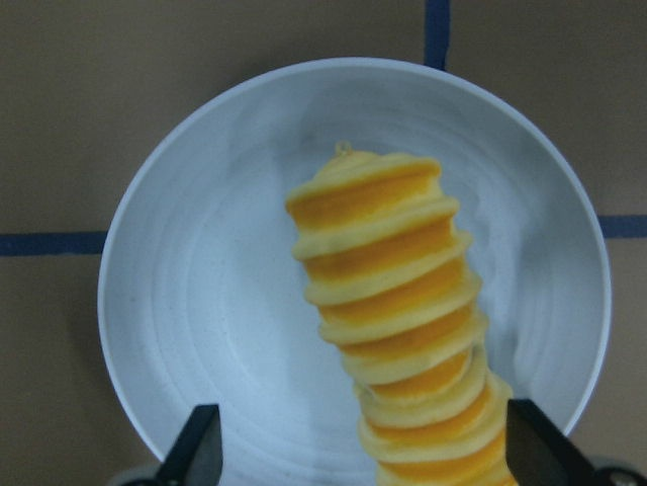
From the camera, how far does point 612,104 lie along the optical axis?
0.192 m

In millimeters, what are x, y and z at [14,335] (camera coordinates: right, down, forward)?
(-147, 45, 217)

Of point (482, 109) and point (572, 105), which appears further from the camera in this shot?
point (572, 105)

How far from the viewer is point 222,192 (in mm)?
196

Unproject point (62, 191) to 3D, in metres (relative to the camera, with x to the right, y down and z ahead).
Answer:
(-0.116, -0.021, 0.203)

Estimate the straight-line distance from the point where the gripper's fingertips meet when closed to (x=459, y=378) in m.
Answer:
0.038

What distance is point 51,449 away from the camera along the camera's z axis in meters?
0.229

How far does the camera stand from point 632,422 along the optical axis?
221 millimetres

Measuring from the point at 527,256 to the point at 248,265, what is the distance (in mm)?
120

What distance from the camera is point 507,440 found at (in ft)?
0.475

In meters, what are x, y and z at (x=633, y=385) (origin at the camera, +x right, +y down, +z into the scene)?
(0.142, 0.068, 0.217)

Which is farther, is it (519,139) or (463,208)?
(463,208)

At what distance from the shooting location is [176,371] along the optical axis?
212 millimetres

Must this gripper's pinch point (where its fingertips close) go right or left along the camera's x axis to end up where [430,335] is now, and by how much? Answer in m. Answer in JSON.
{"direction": "right", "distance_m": 0.024}

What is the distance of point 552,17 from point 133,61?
0.556ft

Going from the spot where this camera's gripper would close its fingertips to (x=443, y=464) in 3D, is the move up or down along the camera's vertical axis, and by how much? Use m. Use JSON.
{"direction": "down", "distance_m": 0.022}

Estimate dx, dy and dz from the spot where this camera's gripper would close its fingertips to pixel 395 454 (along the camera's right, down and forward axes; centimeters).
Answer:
(1.4, 2.0, 1.4)

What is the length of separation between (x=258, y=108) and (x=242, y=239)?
0.057 meters

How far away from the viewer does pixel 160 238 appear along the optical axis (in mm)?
193

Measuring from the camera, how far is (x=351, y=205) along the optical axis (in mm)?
158

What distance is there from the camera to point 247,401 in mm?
219

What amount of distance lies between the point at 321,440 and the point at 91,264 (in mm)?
135

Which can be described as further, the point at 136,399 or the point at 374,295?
the point at 136,399

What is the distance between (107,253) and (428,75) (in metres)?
0.135
